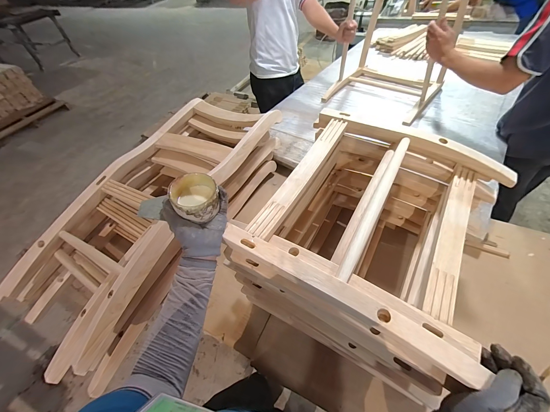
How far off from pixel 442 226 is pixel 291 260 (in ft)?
1.023

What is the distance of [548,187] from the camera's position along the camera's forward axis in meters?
1.884

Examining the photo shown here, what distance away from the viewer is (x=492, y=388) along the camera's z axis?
303mm

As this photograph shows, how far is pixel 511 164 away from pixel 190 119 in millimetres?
1387

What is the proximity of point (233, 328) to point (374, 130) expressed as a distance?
2.200 ft

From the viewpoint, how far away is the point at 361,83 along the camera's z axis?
4.668ft

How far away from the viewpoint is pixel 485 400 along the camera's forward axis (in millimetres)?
297

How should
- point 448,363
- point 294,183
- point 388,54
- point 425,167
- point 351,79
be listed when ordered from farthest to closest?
point 388,54 > point 351,79 > point 425,167 > point 294,183 > point 448,363

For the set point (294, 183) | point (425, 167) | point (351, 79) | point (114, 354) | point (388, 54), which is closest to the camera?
point (294, 183)

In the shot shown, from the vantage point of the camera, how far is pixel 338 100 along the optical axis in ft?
4.346

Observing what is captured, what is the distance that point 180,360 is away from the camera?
14.79 inches

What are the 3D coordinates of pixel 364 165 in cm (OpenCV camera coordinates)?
(25.4, -11.5, 69.2)

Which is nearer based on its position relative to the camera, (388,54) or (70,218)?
(70,218)

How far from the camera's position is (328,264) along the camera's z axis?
0.411m

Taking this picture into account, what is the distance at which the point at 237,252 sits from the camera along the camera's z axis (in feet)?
1.564

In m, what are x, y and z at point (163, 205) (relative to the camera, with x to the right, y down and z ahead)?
(-0.205, -0.001, 0.445)

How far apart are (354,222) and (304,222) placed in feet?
0.734

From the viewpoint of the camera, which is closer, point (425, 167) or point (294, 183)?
point (294, 183)

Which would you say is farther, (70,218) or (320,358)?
(70,218)

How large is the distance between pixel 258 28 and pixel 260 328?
1.445m

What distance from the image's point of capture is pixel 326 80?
154.0 centimetres

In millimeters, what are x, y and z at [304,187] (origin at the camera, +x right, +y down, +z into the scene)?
(63, -40, 519)

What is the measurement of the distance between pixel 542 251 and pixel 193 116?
53.02 inches
